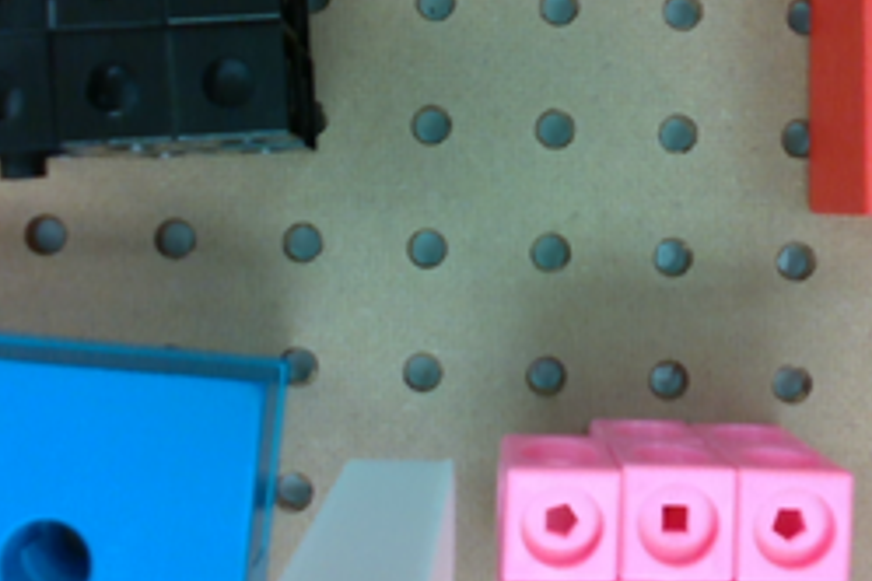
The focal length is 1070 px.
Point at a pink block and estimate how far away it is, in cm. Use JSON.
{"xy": [562, 481], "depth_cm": 17.9}
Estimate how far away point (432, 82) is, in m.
0.219
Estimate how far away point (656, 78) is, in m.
0.221
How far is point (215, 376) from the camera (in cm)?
19.1
